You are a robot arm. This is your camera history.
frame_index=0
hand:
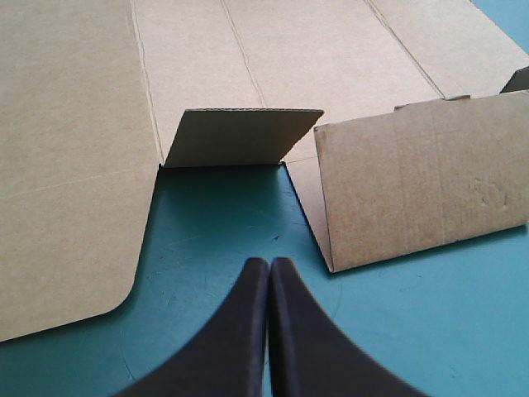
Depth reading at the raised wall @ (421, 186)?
11.1 inches
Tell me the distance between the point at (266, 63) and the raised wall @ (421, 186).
8.1 inches
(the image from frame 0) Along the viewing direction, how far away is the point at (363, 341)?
10.2 inches
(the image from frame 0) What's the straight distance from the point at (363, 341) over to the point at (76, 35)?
14.7 inches
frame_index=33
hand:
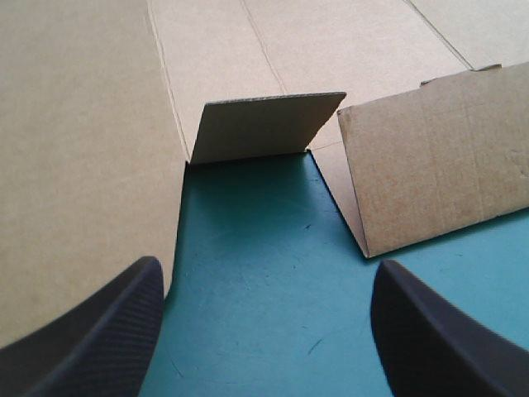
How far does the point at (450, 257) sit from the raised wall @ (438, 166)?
2.5 inches
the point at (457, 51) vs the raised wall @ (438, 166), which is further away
The point at (457, 51)
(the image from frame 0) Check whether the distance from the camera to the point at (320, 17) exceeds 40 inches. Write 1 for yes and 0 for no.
0
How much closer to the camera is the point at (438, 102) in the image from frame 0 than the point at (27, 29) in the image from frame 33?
5.3 inches
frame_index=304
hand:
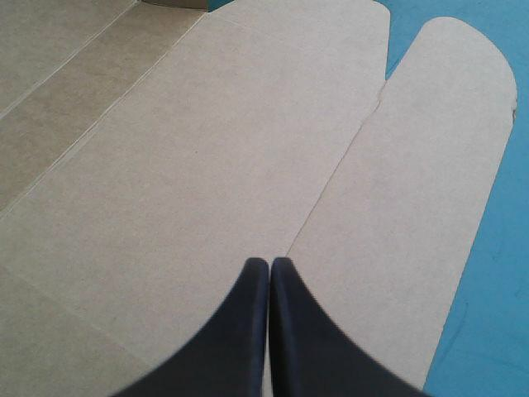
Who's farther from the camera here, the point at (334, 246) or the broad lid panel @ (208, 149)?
The broad lid panel @ (208, 149)
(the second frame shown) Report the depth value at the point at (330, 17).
17.3 inches
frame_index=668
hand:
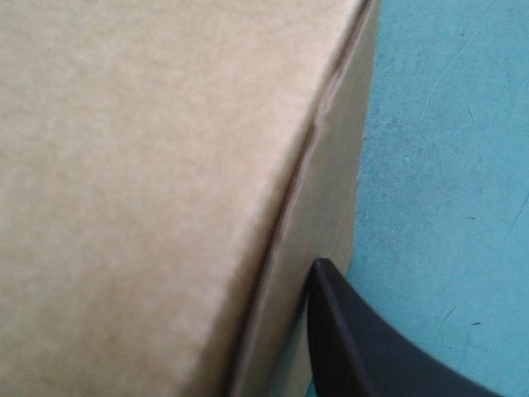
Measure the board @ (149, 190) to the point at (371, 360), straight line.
1.9 inches
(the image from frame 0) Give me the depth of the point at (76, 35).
15.8 inches
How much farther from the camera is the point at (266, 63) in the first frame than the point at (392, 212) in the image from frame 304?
5.3 inches
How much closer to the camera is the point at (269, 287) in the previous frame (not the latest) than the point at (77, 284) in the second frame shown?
6.5 inches
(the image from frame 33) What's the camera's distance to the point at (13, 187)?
12.1 inches
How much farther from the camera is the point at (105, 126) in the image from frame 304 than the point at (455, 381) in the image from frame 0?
3.4 inches
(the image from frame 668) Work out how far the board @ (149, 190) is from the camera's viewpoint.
2.9 inches
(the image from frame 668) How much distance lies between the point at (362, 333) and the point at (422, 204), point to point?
6.7 inches
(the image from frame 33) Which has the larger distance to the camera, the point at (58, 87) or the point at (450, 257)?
The point at (58, 87)
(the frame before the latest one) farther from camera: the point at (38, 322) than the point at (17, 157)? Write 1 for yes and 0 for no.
0
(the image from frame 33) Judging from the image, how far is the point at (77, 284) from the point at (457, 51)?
15.4 inches
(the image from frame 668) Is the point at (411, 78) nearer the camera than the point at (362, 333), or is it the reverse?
The point at (362, 333)
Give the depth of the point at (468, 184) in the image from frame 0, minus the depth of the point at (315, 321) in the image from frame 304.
8.1 inches
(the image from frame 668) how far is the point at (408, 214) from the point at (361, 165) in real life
1.6 inches
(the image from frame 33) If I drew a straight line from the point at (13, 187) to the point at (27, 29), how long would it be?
7.9 inches
